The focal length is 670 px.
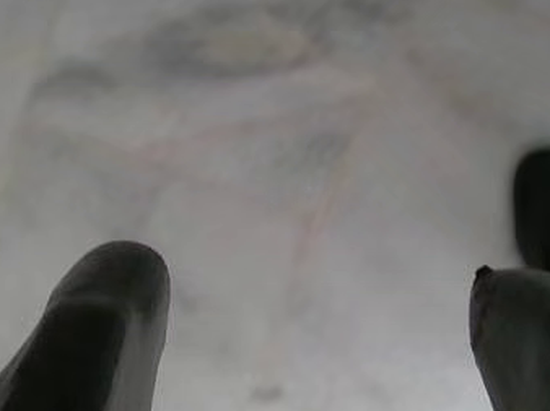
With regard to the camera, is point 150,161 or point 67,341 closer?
point 67,341

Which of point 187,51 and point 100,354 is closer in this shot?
point 100,354

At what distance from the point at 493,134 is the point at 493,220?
7.8 centimetres

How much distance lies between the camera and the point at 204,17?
1.956ft

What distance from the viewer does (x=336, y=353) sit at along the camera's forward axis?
62.6 centimetres

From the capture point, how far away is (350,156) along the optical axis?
603mm

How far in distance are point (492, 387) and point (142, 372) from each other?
0.168 ft

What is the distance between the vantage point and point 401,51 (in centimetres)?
58.9

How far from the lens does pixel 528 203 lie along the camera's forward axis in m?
0.590

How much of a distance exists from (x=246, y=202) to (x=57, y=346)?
0.547 m

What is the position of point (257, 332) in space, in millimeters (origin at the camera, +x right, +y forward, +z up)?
(-16, 628, -120)

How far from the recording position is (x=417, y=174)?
1.972 ft

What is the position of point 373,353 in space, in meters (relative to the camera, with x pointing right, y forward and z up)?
(0.092, 0.624, -0.139)

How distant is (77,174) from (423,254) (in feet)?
1.083

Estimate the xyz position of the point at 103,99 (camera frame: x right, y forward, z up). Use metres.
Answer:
(-0.159, 0.613, 0.098)

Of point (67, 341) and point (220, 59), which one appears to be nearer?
point (67, 341)

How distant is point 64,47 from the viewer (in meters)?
0.626

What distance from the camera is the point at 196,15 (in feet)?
1.958

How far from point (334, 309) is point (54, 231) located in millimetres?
275

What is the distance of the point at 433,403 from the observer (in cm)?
62.5

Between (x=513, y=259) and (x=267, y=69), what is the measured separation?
11.13 inches
